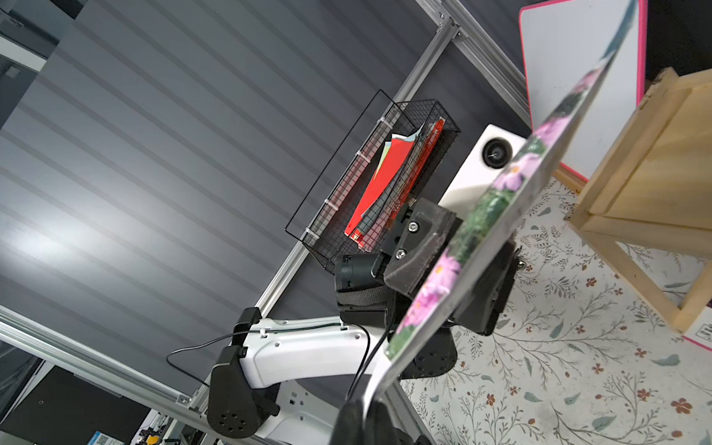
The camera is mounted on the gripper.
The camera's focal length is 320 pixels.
<question>Has the point at [643, 107] got more than 5 inches of space between it and the camera?
A. No B. Yes</question>
<answer>B</answer>
<question>Does the point at [597, 24] appear closer to the camera than the point at [466, 387] in this picture?
A. No B. Yes</question>
<answer>B</answer>
<question>Order the point at [123, 36] and the point at [393, 3] by distance to the camera: which is closest?
A. the point at [123, 36] B. the point at [393, 3]</question>
<answer>A</answer>
<question>What's the camera's distance to the point at [150, 382]?
A. 26.5 inches B. 13.4 inches</question>
<answer>A</answer>
<question>Find the distance between the point at [522, 276] and the camera.
A. 50.5 inches B. 24.8 inches</question>
<answer>B</answer>
<question>Estimate the distance that separates the point at [597, 24] and the point at [393, 3].
A. 17.1 inches B. 5.7 inches C. 29.5 inches D. 9.9 inches</question>
<answer>A</answer>
